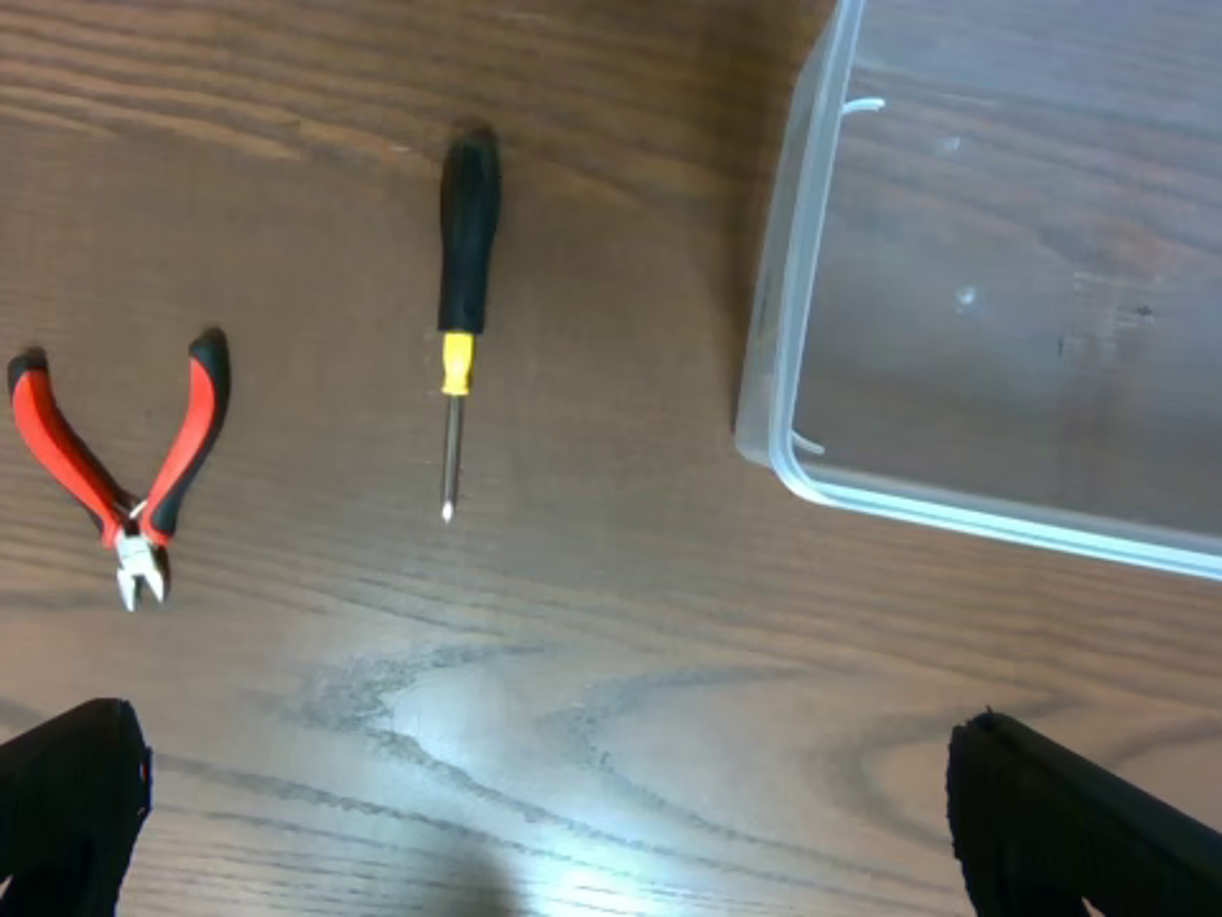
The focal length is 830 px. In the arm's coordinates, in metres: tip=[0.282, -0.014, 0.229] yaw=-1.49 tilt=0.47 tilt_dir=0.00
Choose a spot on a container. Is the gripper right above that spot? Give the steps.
Container: pixel (1050, 368)
Where the gripper would land: (525, 547)
Gap right in the image ≈ 0.216 m
Gap up in the image ≈ 0.075 m
Image right, in the arm's axes = (cos(yaw), sin(yaw)) = (cos(-1.49), sin(-1.49)) = (0.081, -0.997)
Image up, in the arm's axes = (-sin(yaw), cos(yaw)) = (0.997, 0.081)
Move = gap right × image right + gap up × image up = 0.216 × (0.081, -0.997) + 0.075 × (0.997, 0.081) = (0.092, -0.209) m
Target = tip + move = (0.282, -0.014) + (0.092, -0.209) = (0.374, -0.223) m
Length of the move = √(0.092² + (-0.209)²) = 0.228 m
Lined up (within 0.02 m)? 0.228 ≥ 0.02, so no
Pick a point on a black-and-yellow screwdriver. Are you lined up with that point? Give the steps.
Black-and-yellow screwdriver: pixel (474, 151)
Where the gripper would land: (525, 547)
Gap right in the image ≈ -0.021 m
Gap up in the image ≈ 0.157 m
Image right, in the arm's axes = (cos(yaw), sin(yaw)) = (cos(-1.49), sin(-1.49)) = (0.081, -0.997)
Image up, in the arm's axes = (-sin(yaw), cos(yaw)) = (0.997, 0.081)
Move = gap right × image right + gap up × image up = -0.021 × (0.081, -0.997) + 0.157 × (0.997, 0.081) = (0.155, 0.034) m
Target = tip + move = (0.282, -0.014) + (0.155, 0.034) = (0.437, 0.020) m
Length of the move = √(0.155² + 0.034²) = 0.159 m
Lined up (within 0.02 m)? 0.159 ≥ 0.02, so no
